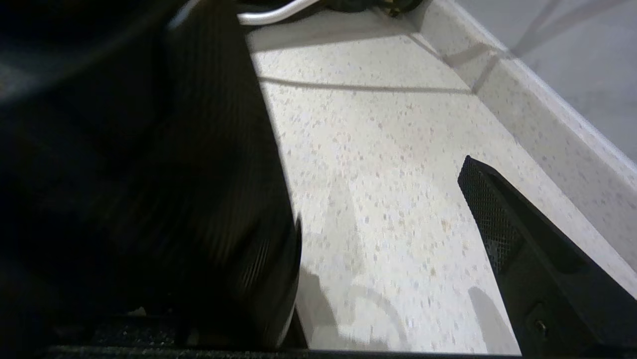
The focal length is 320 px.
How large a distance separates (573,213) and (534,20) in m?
0.174

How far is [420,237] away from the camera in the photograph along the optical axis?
23.0cm

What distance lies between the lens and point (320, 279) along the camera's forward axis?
201 millimetres

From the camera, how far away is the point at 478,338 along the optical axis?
7.64 inches

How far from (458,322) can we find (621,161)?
18.2 cm

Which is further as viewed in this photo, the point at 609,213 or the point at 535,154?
the point at 535,154

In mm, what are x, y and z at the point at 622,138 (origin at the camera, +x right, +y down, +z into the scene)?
(230, -32, 243)

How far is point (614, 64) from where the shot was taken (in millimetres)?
238

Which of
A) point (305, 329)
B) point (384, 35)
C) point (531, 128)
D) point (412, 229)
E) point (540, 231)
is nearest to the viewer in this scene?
point (540, 231)

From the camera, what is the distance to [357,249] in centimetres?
21.7

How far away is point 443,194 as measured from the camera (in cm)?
25.8

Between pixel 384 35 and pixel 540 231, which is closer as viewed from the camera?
pixel 540 231

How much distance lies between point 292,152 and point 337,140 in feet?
0.136

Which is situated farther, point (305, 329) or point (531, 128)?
point (531, 128)

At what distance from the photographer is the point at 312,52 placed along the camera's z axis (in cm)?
33.0

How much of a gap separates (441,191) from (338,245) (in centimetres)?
10.1

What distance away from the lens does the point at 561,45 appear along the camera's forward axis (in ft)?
0.885

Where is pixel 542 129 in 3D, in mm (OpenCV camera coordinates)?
(197, -46, 284)

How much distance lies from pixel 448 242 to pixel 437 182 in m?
0.054

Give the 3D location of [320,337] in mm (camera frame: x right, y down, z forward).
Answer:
(0, 89, 182)

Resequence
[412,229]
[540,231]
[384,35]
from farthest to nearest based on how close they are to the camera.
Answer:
[384,35] > [412,229] > [540,231]

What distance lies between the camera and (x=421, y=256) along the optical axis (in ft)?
0.727

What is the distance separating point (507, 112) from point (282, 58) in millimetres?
227
